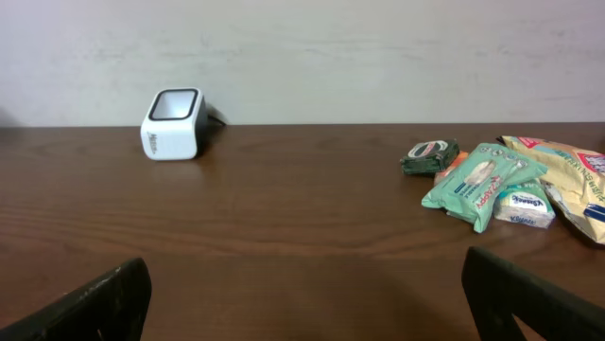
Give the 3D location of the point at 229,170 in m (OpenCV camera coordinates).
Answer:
(-0.110, 0.001, 0.478)

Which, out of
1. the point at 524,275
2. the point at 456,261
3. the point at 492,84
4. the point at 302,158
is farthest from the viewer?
the point at 492,84

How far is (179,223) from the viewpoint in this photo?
37.3 centimetres

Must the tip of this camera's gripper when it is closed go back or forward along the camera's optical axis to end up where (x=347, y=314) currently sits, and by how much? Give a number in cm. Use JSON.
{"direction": "forward", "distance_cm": 16.9}

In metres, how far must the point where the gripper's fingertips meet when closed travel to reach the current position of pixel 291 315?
0.19

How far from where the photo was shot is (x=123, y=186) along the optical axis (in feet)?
1.47

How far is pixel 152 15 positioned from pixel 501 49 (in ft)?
1.96

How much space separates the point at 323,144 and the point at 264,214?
206 mm

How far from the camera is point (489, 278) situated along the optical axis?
82 mm

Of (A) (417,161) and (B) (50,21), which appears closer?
(A) (417,161)

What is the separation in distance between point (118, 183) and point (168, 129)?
0.356ft

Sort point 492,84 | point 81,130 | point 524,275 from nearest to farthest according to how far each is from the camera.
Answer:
1. point 524,275
2. point 492,84
3. point 81,130

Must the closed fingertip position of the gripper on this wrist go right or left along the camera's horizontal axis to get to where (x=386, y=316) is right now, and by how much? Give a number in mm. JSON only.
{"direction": "right", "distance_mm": 74}

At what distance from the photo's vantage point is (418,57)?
1.727 feet

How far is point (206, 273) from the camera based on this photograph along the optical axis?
12.08 inches

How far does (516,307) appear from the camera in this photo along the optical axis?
0.07 m

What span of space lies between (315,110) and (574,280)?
0.44 metres

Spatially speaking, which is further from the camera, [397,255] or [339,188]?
[339,188]

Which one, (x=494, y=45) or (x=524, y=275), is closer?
(x=524, y=275)

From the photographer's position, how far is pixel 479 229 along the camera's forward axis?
13.17 inches

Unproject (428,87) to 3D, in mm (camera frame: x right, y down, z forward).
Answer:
(233, -147, 552)

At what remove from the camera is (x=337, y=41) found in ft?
1.72

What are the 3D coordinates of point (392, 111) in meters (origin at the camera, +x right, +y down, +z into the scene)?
(0.176, -0.109, 0.580)

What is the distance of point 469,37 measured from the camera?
0.51 metres

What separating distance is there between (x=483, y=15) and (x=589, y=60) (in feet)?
0.67

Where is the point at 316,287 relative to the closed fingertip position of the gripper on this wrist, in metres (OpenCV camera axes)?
(0.016, 0.077, 0.195)

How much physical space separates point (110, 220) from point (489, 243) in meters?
0.45
